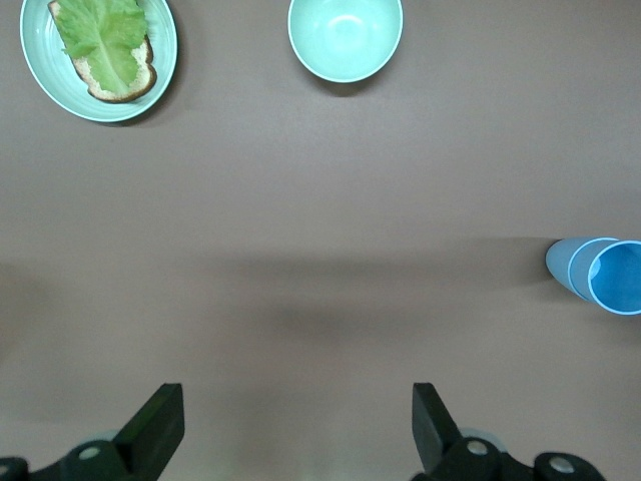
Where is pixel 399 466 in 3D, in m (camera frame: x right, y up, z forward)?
(0.121, -0.355, 0.617)

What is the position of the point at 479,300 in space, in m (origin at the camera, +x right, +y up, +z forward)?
(0.225, -0.080, 0.561)

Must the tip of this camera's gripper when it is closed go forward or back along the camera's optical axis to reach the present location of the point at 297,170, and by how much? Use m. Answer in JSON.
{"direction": "forward", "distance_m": 0.369}

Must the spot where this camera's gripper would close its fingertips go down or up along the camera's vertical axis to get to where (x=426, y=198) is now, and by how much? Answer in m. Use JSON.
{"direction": "up", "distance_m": 0.126}

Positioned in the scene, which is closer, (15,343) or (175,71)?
(175,71)

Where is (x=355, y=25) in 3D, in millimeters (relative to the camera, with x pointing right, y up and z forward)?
(40, 276, 486)

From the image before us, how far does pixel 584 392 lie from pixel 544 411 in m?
0.065

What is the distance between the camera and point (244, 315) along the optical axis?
0.575m

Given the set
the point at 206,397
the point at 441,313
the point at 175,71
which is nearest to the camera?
the point at 175,71

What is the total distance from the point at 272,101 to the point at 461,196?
0.286 metres

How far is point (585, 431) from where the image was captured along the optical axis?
1.955ft

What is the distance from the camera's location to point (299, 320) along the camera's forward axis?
22.61 inches

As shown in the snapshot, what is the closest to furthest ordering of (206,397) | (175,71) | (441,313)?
(175,71) < (441,313) < (206,397)

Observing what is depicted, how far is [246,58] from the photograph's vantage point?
50.7 cm

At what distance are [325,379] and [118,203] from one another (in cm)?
39.6

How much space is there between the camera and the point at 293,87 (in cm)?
51.2

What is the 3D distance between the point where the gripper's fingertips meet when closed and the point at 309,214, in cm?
39.4

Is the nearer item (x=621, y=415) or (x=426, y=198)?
(x=426, y=198)

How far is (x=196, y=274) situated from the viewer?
56.5 centimetres

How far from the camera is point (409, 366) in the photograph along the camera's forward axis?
583 mm

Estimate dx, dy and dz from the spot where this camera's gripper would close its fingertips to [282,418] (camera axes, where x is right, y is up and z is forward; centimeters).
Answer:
(-5.4, -21.0, 44.2)

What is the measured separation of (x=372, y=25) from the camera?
48.2 cm

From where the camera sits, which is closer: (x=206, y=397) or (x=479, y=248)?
(x=479, y=248)

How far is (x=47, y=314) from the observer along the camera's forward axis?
58.4 centimetres

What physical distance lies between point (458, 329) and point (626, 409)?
292mm

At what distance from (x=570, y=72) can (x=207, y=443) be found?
2.466 ft

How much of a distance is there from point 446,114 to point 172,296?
463 millimetres
